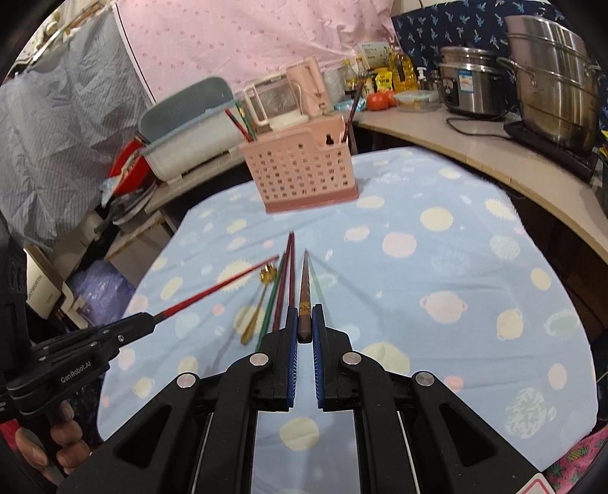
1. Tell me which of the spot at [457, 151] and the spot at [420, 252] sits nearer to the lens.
The spot at [420, 252].
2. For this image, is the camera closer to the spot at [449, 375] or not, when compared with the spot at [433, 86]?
Yes.
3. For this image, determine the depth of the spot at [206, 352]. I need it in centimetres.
About 25.9 centimeters.
